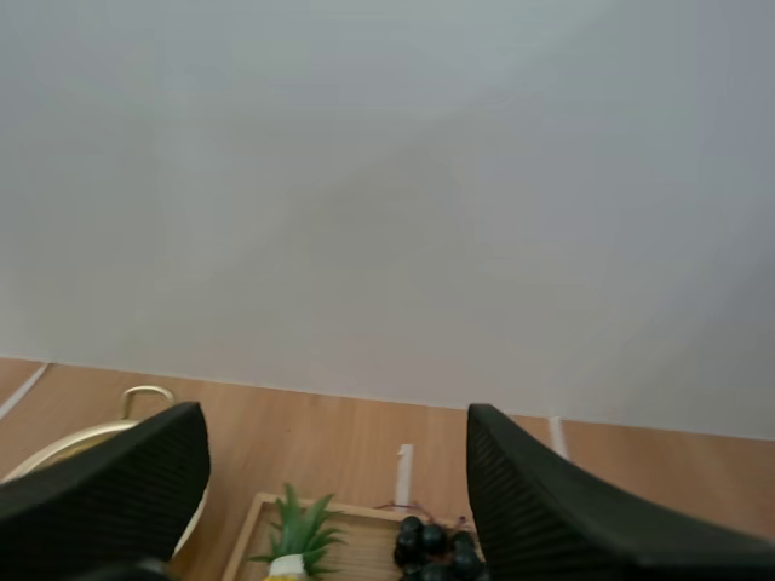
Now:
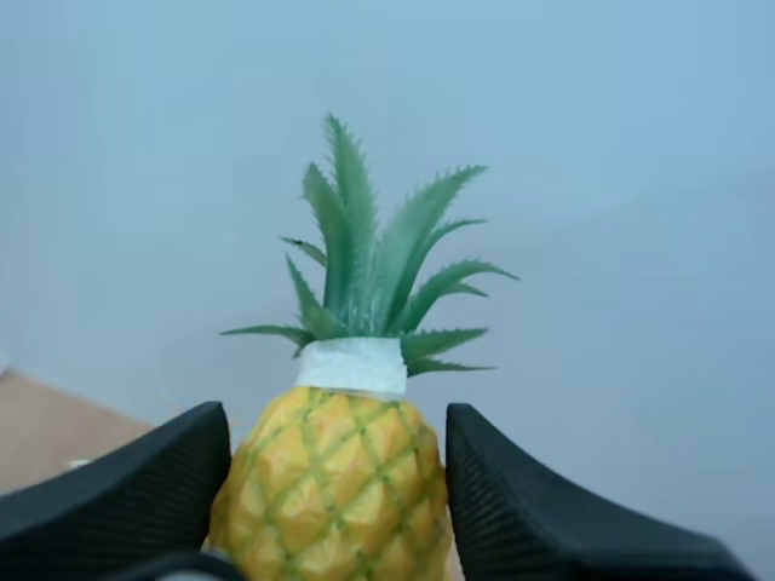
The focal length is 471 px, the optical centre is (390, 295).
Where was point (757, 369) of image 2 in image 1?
[593, 195]
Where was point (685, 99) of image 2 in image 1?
[484, 17]
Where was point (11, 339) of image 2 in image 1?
[48, 328]
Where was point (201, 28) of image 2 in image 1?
[159, 36]
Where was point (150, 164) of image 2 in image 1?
[139, 146]
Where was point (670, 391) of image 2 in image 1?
[545, 228]
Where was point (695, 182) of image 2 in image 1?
[508, 70]
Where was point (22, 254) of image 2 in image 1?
[48, 248]
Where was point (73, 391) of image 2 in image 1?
[107, 363]
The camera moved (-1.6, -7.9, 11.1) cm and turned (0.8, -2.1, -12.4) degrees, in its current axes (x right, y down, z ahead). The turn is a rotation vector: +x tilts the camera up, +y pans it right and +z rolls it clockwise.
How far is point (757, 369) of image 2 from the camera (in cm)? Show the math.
Same point in image 1: (593, 195)
Lens distortion: small
Corrected for the turn = (593, 195) rotated by (-0.8, 2.1, 12.4) degrees = (630, 249)
Shift in x = 630 − 757 = -127 px
Pixels from centre = 630 − 390 = 240 px
Depth = (focal length × move right − pixels from centre × move ahead) ÷ shift = (471 × (-1.6) − 240 × 11.1) ÷ (-127) = (-753.6 − 2664) ÷ (-127) = -3417.6 ÷ (-127) = 26.9 cm
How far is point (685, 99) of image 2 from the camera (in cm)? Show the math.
Same point in image 1: (484, 17)
Lens distortion: small
Corrected for the turn = (484, 17) rotated by (-0.8, 2.1, 12.4) degrees = (558, 51)
Shift in x = 558 − 685 = -127 px
Pixels from centre = 558 − 390 = 168 px
Depth = (focal length × move right − pixels from centre × move ahead) ÷ shift = (471 × (-1.6) − 168 × 11.1) ÷ (-127) = (-753.6 − 1864.8) ÷ (-127) = -2618.4 ÷ (-127) = 20.6 cm
